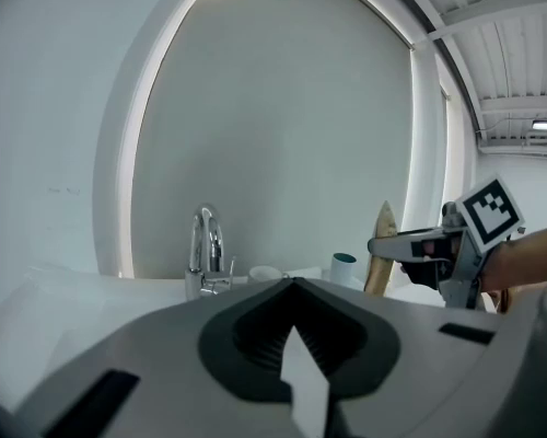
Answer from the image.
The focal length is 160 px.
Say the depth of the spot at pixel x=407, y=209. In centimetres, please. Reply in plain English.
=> Looking through the camera, the spot at pixel x=407, y=209 is about 94.2 centimetres away.
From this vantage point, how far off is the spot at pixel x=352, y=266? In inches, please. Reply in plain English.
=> The camera sees the spot at pixel x=352, y=266 at a depth of 18.3 inches.
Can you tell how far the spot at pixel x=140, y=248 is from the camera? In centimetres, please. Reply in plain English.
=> The spot at pixel x=140, y=248 appears at a camera distance of 45.1 centimetres.
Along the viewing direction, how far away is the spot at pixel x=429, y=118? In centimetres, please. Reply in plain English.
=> The z-distance from the camera to the spot at pixel x=429, y=118 is 71.7 centimetres.
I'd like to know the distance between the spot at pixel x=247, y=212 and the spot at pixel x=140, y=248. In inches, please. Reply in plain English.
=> Straight-line distance, the spot at pixel x=247, y=212 to the spot at pixel x=140, y=248: 14.3 inches.
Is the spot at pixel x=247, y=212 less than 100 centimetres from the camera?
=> Yes.
